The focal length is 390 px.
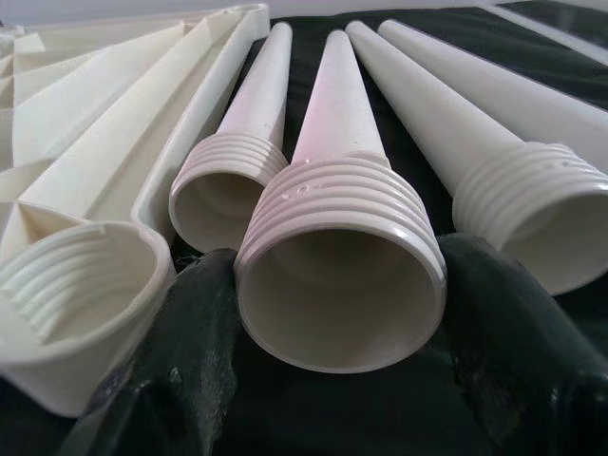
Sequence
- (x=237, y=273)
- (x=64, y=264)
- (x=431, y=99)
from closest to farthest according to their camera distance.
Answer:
1. (x=237, y=273)
2. (x=64, y=264)
3. (x=431, y=99)

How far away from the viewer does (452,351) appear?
0.261 feet

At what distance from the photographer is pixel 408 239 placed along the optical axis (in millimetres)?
72

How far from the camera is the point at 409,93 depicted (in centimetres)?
23.8

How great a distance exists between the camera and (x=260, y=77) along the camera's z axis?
0.24 meters

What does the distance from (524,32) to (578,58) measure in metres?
0.12

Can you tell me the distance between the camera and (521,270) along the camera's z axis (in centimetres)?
7.0

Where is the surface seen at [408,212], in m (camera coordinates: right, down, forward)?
(0.021, -0.002, 0.078)

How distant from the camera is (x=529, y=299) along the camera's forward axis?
0.208ft

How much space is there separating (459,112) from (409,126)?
0.04m

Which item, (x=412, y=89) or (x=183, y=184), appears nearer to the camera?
(x=183, y=184)

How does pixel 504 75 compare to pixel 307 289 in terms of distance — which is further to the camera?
pixel 504 75

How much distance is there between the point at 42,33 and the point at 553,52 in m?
0.59

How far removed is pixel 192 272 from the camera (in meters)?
0.08

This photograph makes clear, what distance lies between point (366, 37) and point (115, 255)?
1.064 feet

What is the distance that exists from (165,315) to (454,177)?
0.14 m

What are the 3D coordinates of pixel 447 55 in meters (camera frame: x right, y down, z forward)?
(0.109, -0.126, 0.288)

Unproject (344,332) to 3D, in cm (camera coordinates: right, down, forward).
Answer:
(1.1, 2.8, 9.8)

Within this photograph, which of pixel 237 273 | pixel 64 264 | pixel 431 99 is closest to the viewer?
pixel 237 273

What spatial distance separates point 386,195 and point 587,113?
0.15 metres

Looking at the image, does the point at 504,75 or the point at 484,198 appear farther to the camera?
the point at 504,75

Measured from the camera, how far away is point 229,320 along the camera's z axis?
0.260 feet

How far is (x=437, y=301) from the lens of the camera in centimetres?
8.0
